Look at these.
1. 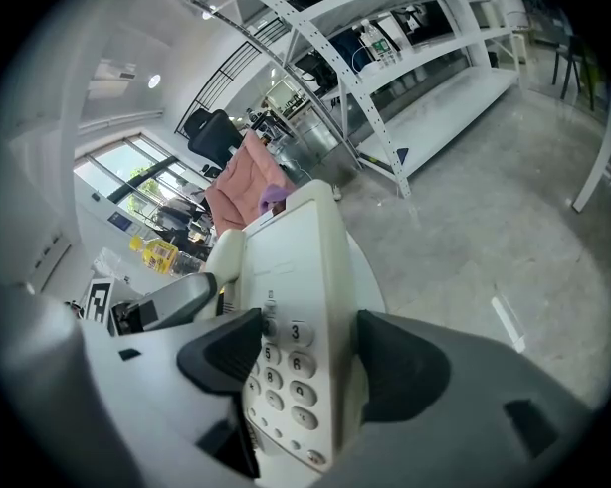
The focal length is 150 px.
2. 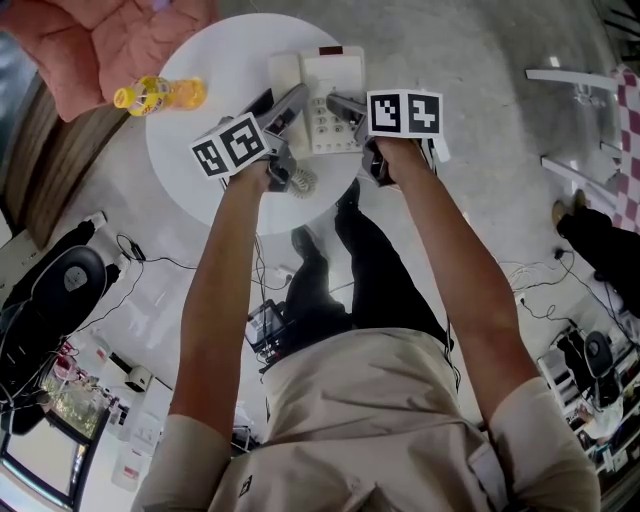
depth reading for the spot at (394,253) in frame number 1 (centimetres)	72.9
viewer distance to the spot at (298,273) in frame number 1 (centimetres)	9.2
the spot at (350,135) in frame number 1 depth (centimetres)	101.3
